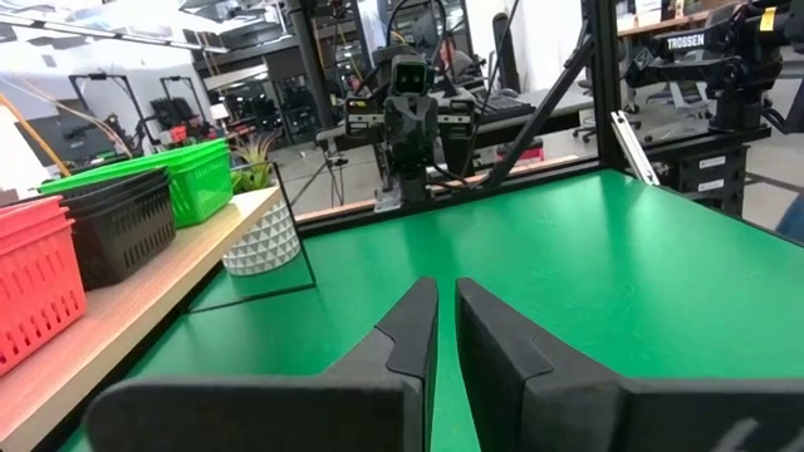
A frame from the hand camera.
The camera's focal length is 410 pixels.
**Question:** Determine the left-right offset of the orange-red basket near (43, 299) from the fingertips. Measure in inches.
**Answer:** left by 8.2 inches

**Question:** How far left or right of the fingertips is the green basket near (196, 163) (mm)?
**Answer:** left by 218 millimeters

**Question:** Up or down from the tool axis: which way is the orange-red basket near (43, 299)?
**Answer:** down

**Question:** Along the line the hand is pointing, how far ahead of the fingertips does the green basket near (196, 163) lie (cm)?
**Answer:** 30.1 centimeters

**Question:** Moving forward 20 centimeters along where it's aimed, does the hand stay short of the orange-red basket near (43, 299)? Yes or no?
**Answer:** no

